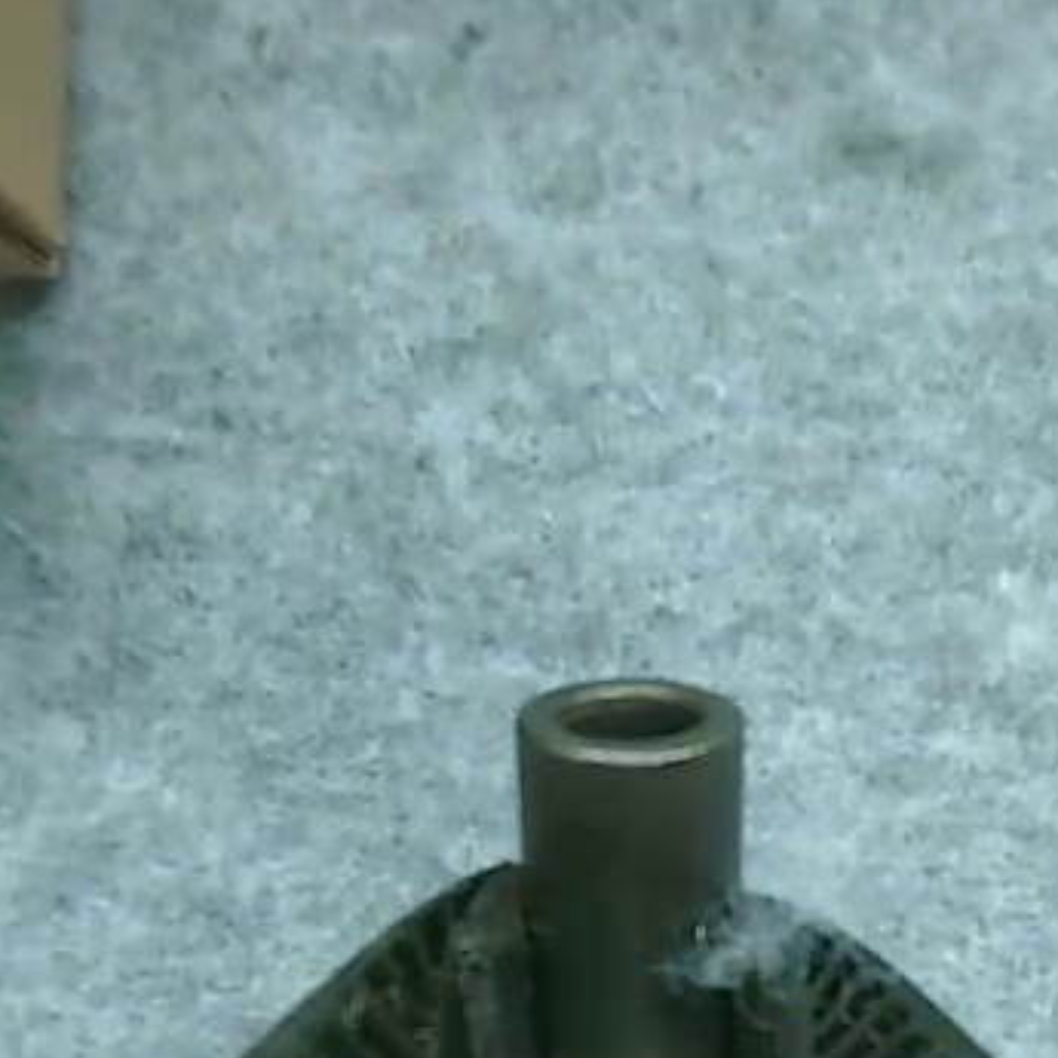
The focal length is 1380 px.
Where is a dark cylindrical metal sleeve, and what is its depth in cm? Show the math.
Location: (633, 765)
Opposite edges: (525, 910), (725, 910)
Size in pixels = 725 - 525 = 200 px
Physical size ~ 1.6 cm
Depth = focal length * physical size / size in pixels = 1380 * 1.6 / 200 = 11.0 cm
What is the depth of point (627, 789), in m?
0.10
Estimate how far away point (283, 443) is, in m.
0.16
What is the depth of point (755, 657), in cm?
16.1
